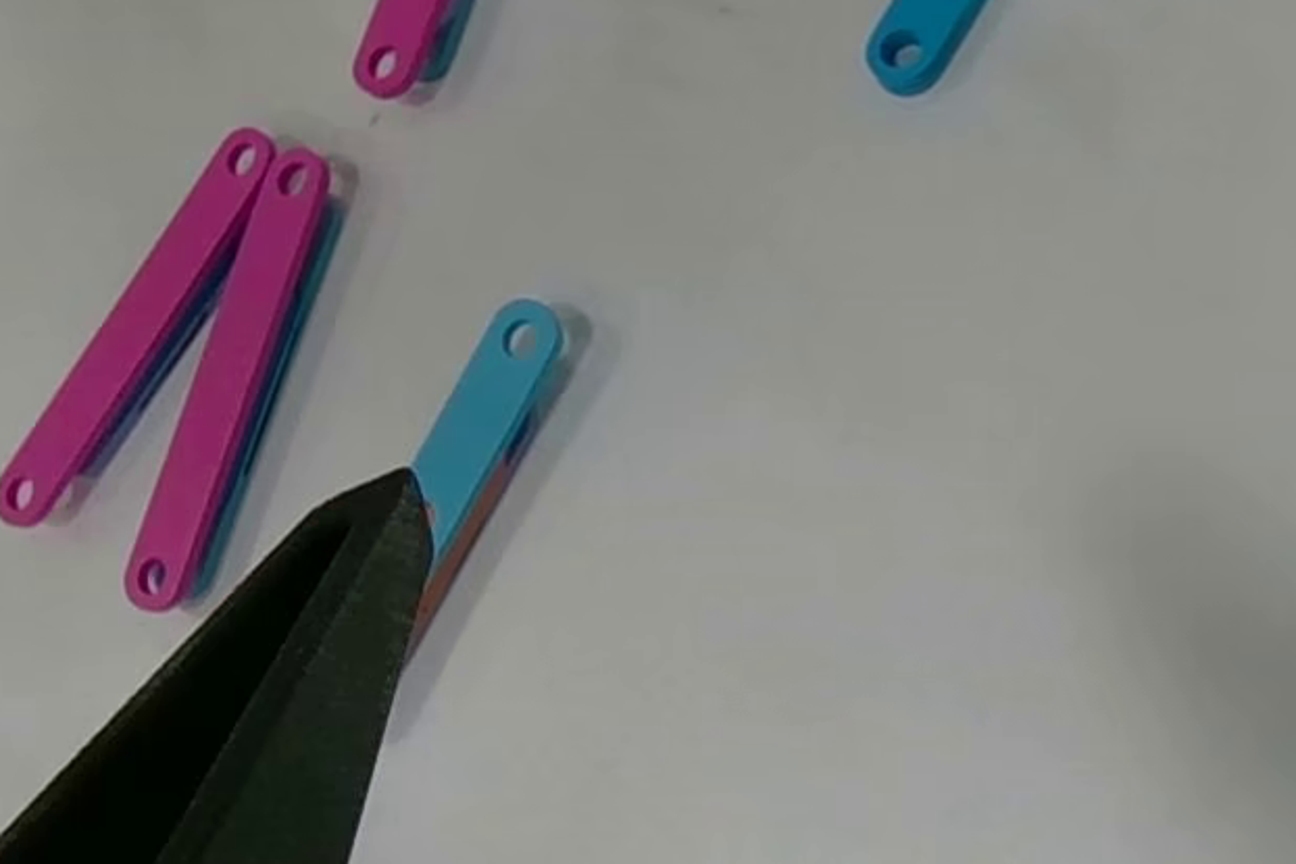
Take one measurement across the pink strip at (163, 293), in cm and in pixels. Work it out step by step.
True size ≈ 13.0 cm
Opposite edges: (9, 524), (268, 138)
Apparent size = sqrt((268 - 9)^2 + (524 - 138)^2) = 465 px
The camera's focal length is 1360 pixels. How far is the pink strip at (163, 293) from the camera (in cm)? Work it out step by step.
Distance from the camera = focal length * true size / apparent size = 1360 * 13.0 / 465 = 38.0 cm
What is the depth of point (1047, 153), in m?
0.307
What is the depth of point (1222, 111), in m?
0.296
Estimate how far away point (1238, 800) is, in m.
0.268
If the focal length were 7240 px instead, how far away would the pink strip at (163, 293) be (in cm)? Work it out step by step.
Distance from the camera = focal length * true size / apparent size = 7240 * 13.0 / 465 = 202.4 cm
